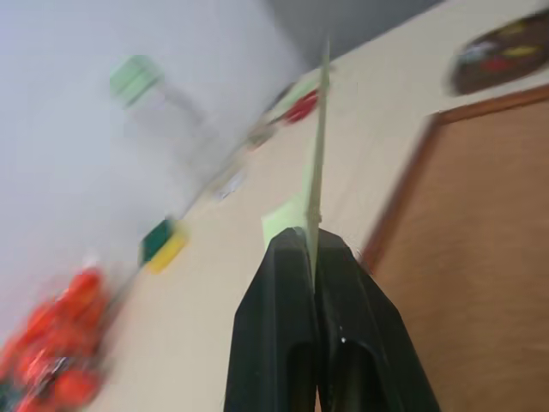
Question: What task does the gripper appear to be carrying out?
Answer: The gripper appears to be holding a thin, pale green piece of material above the work surface.

Question: Depth reading at the point at x=55, y=341?
Answer: 44.2 cm

Question: Could you figure out which of the point at x=75, y=312 and the point at x=99, y=393 is farther away?
Answer: the point at x=75, y=312

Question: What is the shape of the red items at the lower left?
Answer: The red items appear to be roughly round.

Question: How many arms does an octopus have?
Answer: Eight arms

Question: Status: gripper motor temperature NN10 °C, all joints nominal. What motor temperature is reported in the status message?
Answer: NN10 °C

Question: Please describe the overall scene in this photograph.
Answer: A dark gripper holds a thin, pale green item over a light-coloured surface, with a brown panel to the right. Along the left side, near a pale wall, are red round items that appear to be in a clear bag, a green and yellow block resembling a sponge, and a clear container with a green top. A dark object with patches of colour lies at the upper right.

